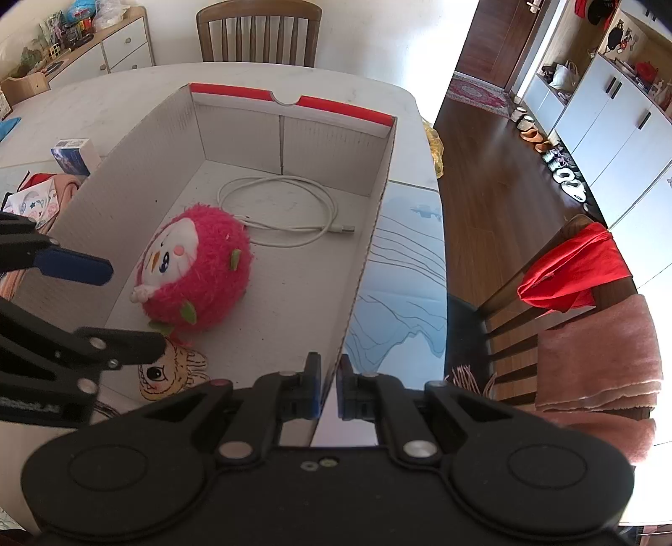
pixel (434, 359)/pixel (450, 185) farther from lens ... pixel (450, 185)
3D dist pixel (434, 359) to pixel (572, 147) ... 2.355 meters
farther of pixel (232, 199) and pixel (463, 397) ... pixel (232, 199)
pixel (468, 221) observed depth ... 1.331 meters
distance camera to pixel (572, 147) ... 1.553 meters
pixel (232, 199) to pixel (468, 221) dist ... 1.287 meters
